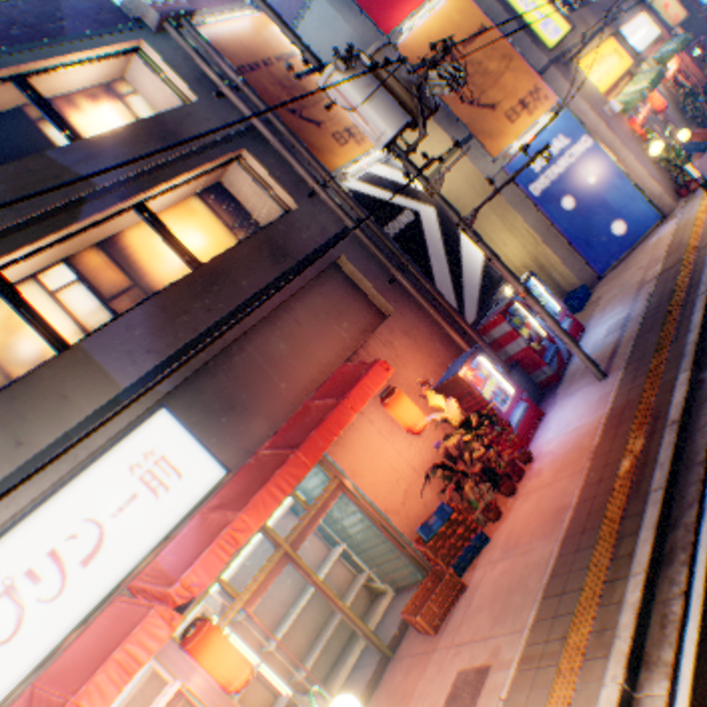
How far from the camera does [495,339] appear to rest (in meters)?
14.5

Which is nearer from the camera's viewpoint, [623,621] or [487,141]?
[623,621]

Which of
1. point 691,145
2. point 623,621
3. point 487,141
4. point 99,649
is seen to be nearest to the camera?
point 623,621

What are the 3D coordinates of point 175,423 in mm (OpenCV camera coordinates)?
(-2697, 1036, 10264)

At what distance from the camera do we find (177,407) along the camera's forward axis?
10455 mm

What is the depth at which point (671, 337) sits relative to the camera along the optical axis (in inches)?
448

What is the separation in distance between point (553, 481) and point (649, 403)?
6.69 feet

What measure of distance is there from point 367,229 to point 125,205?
17.2 feet

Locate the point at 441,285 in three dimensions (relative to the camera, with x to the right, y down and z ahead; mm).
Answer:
(2071, -1610, 14584)

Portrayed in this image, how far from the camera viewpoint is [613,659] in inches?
257

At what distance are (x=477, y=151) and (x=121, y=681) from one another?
15553 millimetres

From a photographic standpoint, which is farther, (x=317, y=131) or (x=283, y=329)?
(x=317, y=131)

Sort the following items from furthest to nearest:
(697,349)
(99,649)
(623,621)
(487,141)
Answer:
(487,141), (697,349), (99,649), (623,621)

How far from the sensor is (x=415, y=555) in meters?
11.4

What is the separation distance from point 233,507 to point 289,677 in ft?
12.5

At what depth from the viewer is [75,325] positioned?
10976 millimetres

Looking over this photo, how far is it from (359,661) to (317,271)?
710 cm

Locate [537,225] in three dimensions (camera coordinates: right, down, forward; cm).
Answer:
(547, -382, 1829)

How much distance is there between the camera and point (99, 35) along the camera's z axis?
41.6 ft

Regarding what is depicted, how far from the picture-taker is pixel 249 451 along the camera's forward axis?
35.3 ft

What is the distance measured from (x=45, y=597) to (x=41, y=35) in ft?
31.8

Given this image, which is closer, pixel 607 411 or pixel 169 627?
pixel 169 627

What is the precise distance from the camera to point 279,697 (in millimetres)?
10800
